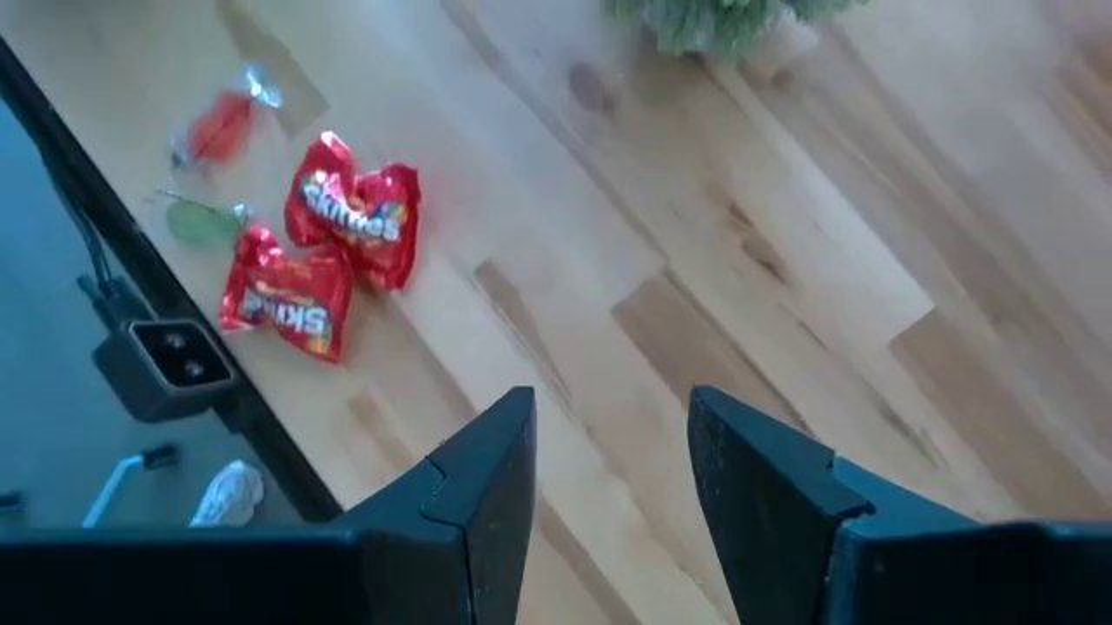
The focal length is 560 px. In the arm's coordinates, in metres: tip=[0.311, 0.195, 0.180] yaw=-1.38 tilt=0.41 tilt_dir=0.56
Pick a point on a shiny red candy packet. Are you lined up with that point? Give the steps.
Shiny red candy packet: pixel (287, 294)
Going straight down, the gripper lands at: (644, 356)
Offset right in the picture ≈ -0.184 m
Offset up in the picture ≈ 0.032 m
Picture right, in the arm's axes = (cos(yaw), sin(yaw)) = (cos(-1.38), sin(-1.38)) = (0.190, -0.982)
Picture up, in the arm's axes = (-sin(yaw), cos(yaw)) = (0.982, 0.190)
Move = offset right × picture right + offset up × picture up = -0.184 × (0.190, -0.982) + 0.032 × (0.982, 0.190) = (-0.004, 0.187) m
New position = tip + move = (0.311, 0.195) + (-0.004, 0.187) = (0.307, 0.382) m
Distance to move = √((-0.004)² + 0.187²) = 0.187 m
Lined up (within 0.02 m)? 0.187 ≥ 0.02, so no
